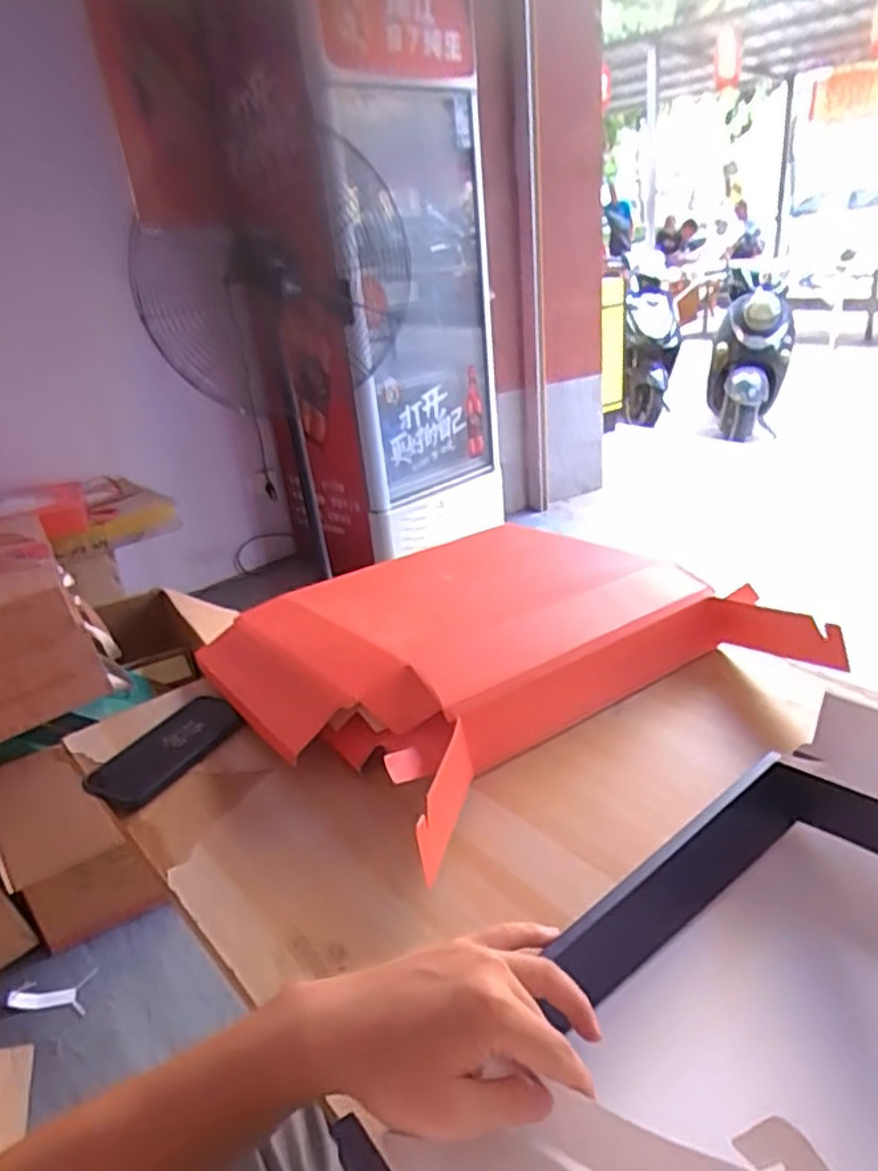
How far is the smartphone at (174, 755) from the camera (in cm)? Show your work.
Edges: (102, 800), (233, 707)
Real size across the view: about 16.3 cm
Size in pixels = sqrt((233 - 102)^2 + (800 - 707)^2) = 161 px
Focal length: about 750 px
Depth = focal length * real size / size in pixels = 750 * 16.3 / 161 = 75.9 cm
